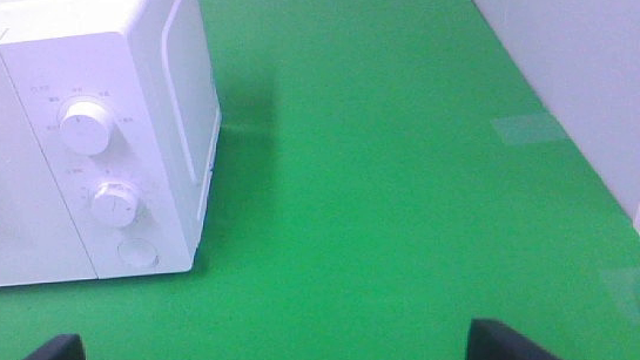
Operator: Could a parallel gripper set to 9 cm close around the round button at [88, 124]? (yes/no)
Robot: yes
Operator: How much distance separates the camera from the white microwave? Roughly is fine. Reply in plain English.
Robot: That's 44 cm.
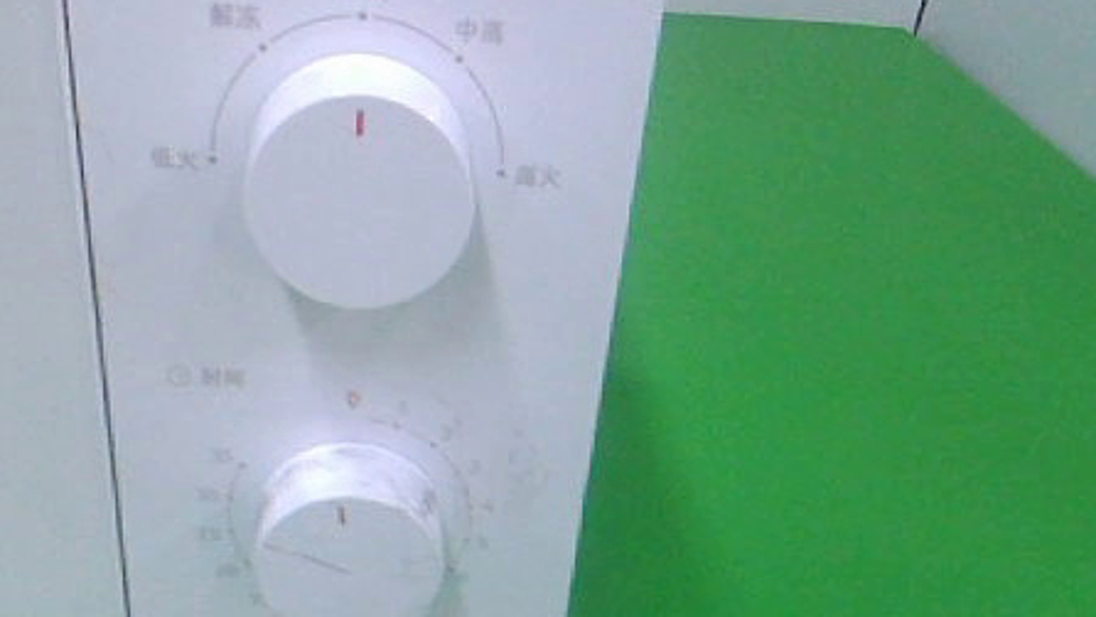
Operator: Could a parallel gripper set to 2 cm close around the dial at [362, 205]? (yes/no)
Robot: no
Operator: How much distance separates the camera from the dial at [362, 205]? Roughly is fine. Reply in plain English.
Robot: That's 19 cm.
